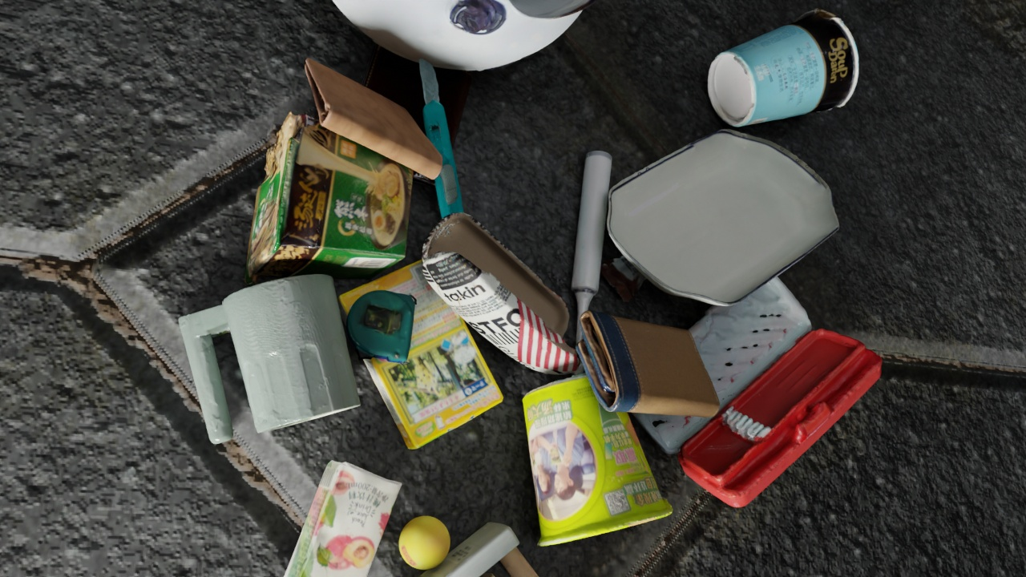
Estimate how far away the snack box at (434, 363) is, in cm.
61.7
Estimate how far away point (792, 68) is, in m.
0.721
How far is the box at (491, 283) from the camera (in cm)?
61.8
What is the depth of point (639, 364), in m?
0.594
